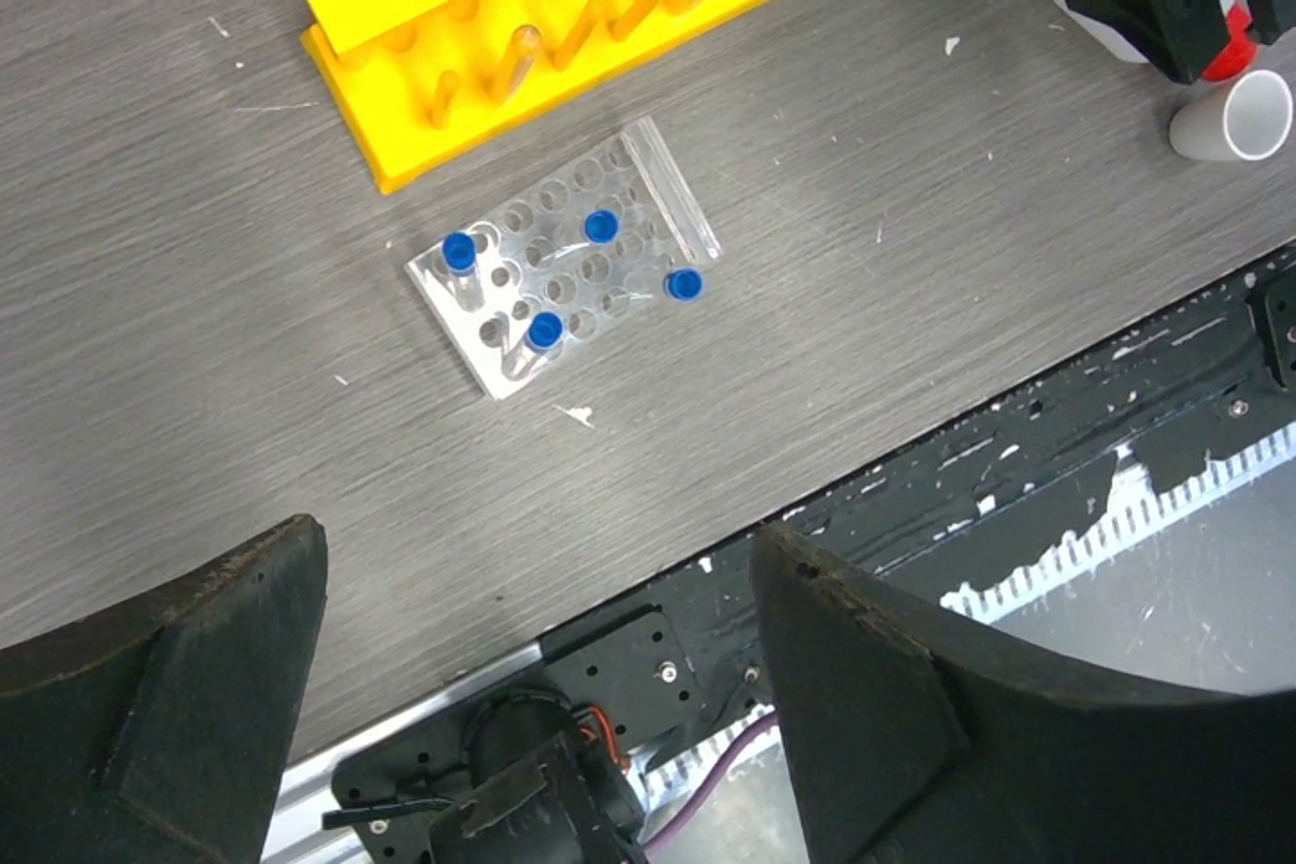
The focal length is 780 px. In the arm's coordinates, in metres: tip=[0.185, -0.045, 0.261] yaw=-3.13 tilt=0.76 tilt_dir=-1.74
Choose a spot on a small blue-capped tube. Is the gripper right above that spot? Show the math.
Small blue-capped tube: pixel (535, 346)
Spot straight below the gripper: (458, 411)
Offset right in the picture: about 0.027 m
Offset up in the picture: about 0.034 m
Picture right, in the arm's axes = (cos(yaw), sin(yaw)) = (cos(-3.13), sin(-3.13)) = (-1.000, -0.012)
Picture up, in the arm's axes = (-sin(yaw), cos(yaw)) = (0.012, -1.000)
Move = offset right * picture right + offset up * picture up = 0.027 * (-1.000, -0.012) + 0.034 * (0.012, -1.000) = (-0.027, -0.034) m
New position = tip + move = (0.185, -0.045) + (-0.027, -0.034) = (0.158, -0.079) m
Distance to move = sqrt((-0.027)^2 + (-0.034)^2) = 0.043 m
Lined up (within 0.02 m)? 0.043 >= 0.02, so no
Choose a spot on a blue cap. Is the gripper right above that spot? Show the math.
Blue cap: pixel (598, 224)
Spot straight below the gripper: (458, 411)
Offset right in the picture: about 0.053 m
Offset up in the picture: about 0.082 m
Picture right, in the arm's axes = (cos(yaw), sin(yaw)) = (cos(-3.13), sin(-3.13)) = (-1.000, -0.012)
Picture up, in the arm's axes = (-sin(yaw), cos(yaw)) = (0.012, -1.000)
Move = offset right * picture right + offset up * picture up = 0.053 * (-1.000, -0.012) + 0.082 * (0.012, -1.000) = (-0.052, -0.083) m
New position = tip + move = (0.185, -0.045) + (-0.052, -0.083) = (0.133, -0.128) m
Distance to move = sqrt((-0.052)^2 + (-0.083)^2) = 0.098 m
Lined up (within 0.02 m)? 0.098 >= 0.02, so no
